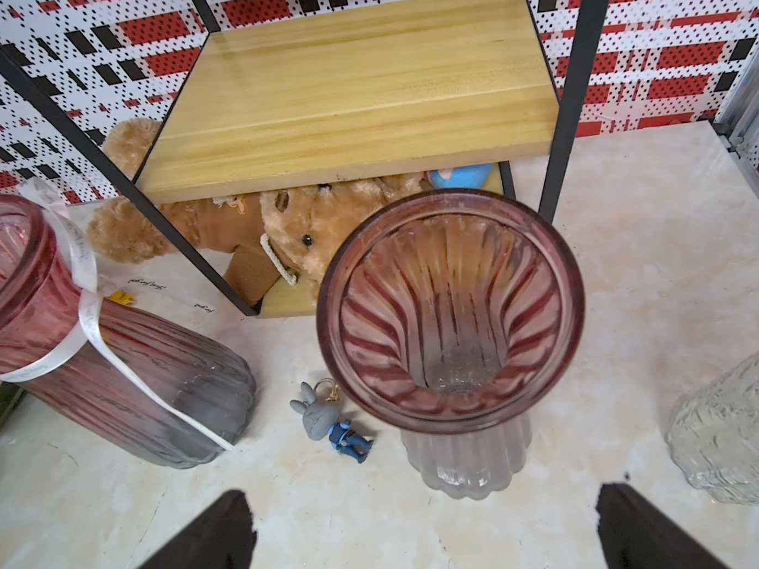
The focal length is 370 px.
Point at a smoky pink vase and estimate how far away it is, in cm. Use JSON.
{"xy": [449, 308], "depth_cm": 19.1}
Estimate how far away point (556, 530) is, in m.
0.277
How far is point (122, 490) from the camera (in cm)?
33.2
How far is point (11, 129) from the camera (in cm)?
48.4
